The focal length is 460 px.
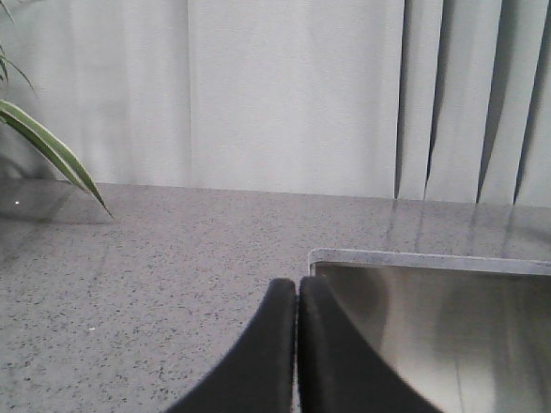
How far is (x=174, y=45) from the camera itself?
1.875ft

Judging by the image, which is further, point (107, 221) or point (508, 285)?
point (107, 221)

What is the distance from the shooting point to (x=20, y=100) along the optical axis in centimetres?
61.4

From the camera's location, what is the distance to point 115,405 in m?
0.265

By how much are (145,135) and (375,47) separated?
0.318 m

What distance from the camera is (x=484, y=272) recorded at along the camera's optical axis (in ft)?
1.564

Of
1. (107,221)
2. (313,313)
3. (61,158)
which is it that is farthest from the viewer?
(107,221)

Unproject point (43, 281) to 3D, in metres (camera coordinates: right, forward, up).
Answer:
(-0.191, 0.387, -0.061)

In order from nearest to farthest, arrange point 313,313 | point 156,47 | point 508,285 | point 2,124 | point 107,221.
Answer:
point 313,313 < point 508,285 < point 107,221 < point 156,47 < point 2,124

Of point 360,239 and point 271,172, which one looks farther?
point 271,172

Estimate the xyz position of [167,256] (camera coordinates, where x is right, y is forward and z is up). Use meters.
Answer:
(-0.102, 0.440, -0.047)

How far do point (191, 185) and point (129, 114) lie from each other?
0.405 feet

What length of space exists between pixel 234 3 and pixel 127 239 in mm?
308

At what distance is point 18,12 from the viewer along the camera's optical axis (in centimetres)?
58.3

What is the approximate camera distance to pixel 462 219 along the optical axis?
1.878ft

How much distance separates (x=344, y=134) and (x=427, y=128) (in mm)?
106

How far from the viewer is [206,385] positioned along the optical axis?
73 mm

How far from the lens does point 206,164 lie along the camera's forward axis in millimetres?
626

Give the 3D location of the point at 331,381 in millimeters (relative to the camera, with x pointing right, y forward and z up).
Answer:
(9, 74, -27)

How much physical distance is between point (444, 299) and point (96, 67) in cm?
50.3

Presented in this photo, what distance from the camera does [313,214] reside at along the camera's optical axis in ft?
1.845

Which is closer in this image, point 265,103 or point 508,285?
point 508,285

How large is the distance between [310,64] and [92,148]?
0.317m
